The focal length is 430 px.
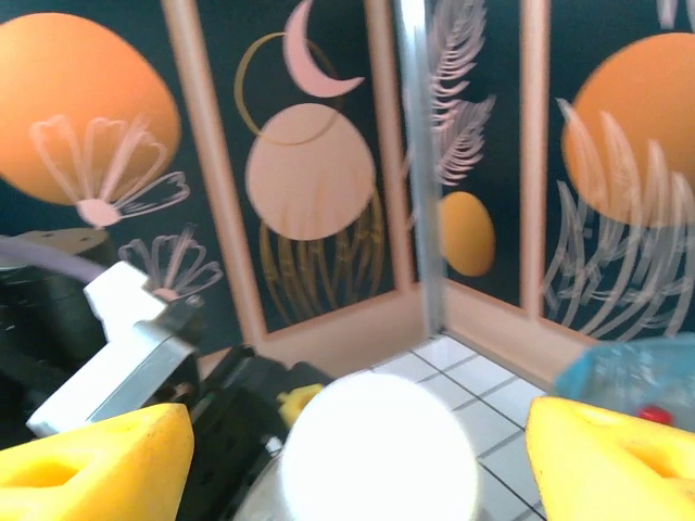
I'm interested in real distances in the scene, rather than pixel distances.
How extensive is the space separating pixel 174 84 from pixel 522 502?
0.779 meters

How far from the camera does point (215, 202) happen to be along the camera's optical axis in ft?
2.420

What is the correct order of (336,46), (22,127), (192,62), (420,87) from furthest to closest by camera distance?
(420,87) → (336,46) → (192,62) → (22,127)

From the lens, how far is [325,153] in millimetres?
811

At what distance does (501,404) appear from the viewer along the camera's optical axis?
72.7 cm

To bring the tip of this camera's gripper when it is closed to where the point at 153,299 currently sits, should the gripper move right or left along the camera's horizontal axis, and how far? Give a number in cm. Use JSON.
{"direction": "left", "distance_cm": 7.1}

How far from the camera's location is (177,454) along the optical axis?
87mm

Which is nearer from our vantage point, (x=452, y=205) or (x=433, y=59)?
(x=433, y=59)

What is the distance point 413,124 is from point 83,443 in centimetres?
87.6

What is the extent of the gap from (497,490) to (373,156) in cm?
61.1

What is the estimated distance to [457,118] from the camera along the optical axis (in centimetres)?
80.4

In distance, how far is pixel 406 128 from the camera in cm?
87.5

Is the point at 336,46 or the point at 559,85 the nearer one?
the point at 559,85

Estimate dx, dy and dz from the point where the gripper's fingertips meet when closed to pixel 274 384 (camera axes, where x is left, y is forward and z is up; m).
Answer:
(0.034, 0.097, -0.019)

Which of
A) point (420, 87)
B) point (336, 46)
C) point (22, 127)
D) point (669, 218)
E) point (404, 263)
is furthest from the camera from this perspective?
point (404, 263)

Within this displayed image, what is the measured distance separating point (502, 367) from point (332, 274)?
379 millimetres

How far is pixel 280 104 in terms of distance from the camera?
74.8cm

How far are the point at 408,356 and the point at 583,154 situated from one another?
0.504 m

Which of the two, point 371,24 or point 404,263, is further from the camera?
point 404,263

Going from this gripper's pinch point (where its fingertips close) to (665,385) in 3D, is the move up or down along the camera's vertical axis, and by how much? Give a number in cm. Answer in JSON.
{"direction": "down", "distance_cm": 6.6}

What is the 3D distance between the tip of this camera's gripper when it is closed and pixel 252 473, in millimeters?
139

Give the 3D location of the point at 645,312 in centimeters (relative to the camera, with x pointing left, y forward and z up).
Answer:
(-41.3, 58.9, -6.5)

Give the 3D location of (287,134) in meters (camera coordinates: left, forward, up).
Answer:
(0.107, 0.768, 0.235)

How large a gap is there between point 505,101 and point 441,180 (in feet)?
0.742

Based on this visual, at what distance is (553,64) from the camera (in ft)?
1.998

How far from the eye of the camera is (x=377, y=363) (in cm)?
89.9

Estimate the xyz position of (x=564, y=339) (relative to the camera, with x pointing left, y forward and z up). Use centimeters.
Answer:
(-36.9, 72.5, -12.6)
